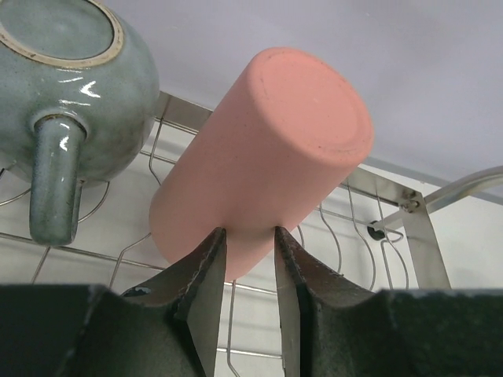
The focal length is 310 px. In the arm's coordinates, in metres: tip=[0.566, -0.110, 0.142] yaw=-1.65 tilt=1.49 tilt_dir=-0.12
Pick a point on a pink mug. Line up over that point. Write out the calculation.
Pink mug: pixel (288, 131)
Where the gripper would land: (252, 228)
Gap right in the image: about -0.016 m, after correcting for the viewing angle (in raw pixels, the point is right of the landing spot)
Gap up in the image: about 0.007 m
Image right, in the arm's axes = (cos(yaw), sin(yaw)) = (cos(-1.65), sin(-1.65)) = (-0.079, -0.997)
Image up, in the arm's axes = (-sin(yaw), cos(yaw)) = (0.997, -0.079)
Move = gap right * image right + gap up * image up = -0.016 * (-0.079, -0.997) + 0.007 * (0.997, -0.079) = (0.008, 0.015) m
Goal = tip + move = (0.566, -0.110) + (0.008, 0.015) = (0.574, -0.095) m
Distance to move = sqrt(0.008^2 + 0.015^2) = 0.017 m
Lined up before moving (within 0.02 m)? 0.017 < 0.02, so yes
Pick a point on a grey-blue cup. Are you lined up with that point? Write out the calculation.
Grey-blue cup: pixel (79, 78)
Where the gripper would land: (252, 228)
Gap right in the image: about -0.089 m
Gap up in the image: about 0.040 m
Image right, in the arm's axes = (cos(yaw), sin(yaw)) = (cos(-1.65), sin(-1.65)) = (-0.079, -0.997)
Image up, in the arm's axes = (-sin(yaw), cos(yaw)) = (0.997, -0.079)
Move = gap right * image right + gap up * image up = -0.089 * (-0.079, -0.997) + 0.040 * (0.997, -0.079) = (0.047, 0.086) m
Goal = tip + move = (0.566, -0.110) + (0.047, 0.086) = (0.613, -0.024) m
Distance to move = sqrt(0.047^2 + 0.086^2) = 0.098 m
Lined up (within 0.02 m)? 0.098 >= 0.02, so no
